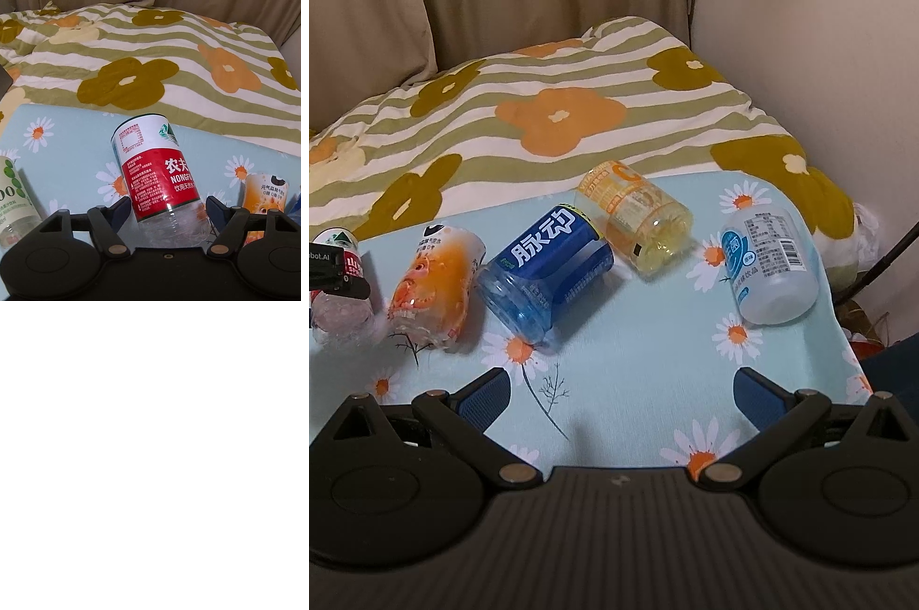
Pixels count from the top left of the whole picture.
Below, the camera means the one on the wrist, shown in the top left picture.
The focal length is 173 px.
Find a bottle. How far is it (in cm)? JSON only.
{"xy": [158, 180], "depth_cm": 13.5}
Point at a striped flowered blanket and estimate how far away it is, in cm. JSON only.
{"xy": [172, 69], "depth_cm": 47.4}
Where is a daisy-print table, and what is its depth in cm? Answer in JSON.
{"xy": [68, 148], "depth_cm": 18.7}
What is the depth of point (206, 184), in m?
0.202
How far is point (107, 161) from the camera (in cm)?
19.1
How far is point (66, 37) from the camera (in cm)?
49.0
